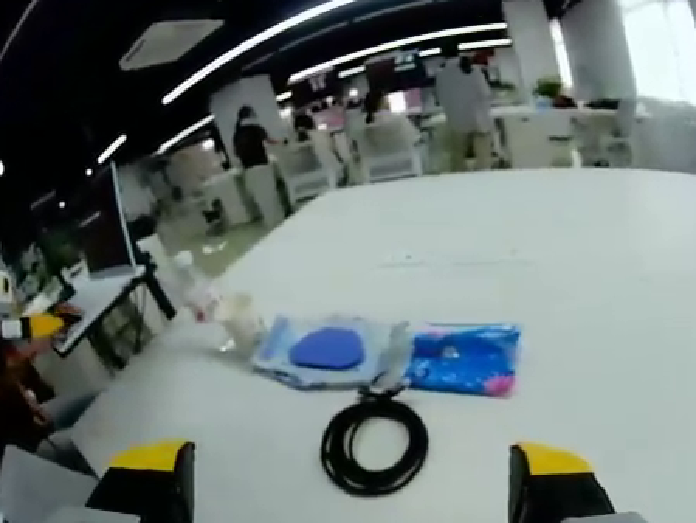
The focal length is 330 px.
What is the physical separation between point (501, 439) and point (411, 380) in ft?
0.407

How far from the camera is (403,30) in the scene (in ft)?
13.654

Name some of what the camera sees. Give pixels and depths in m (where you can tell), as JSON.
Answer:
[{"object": "packet", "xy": [326, 351], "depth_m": 0.431}, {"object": "cable coil", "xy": [329, 447]}]

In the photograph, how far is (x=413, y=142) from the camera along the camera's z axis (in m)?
2.614

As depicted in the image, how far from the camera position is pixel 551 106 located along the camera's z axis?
2.708 metres

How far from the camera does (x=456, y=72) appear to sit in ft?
7.692

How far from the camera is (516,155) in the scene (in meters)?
2.796

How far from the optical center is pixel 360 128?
8.836ft

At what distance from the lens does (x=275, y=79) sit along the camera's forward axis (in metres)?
4.393

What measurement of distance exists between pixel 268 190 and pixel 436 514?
11.852 feet

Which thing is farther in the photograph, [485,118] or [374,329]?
[485,118]

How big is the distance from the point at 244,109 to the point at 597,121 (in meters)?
3.679

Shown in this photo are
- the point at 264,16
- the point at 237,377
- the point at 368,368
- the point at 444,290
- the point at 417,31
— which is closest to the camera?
the point at 368,368

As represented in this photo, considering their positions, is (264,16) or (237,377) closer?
(237,377)

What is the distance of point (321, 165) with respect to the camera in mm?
2885

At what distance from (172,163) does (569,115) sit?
5.311 meters

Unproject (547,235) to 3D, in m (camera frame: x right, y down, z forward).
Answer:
(0.386, -0.059, 0.554)

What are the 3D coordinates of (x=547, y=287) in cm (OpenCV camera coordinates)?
(29.9, 3.3, 42.7)
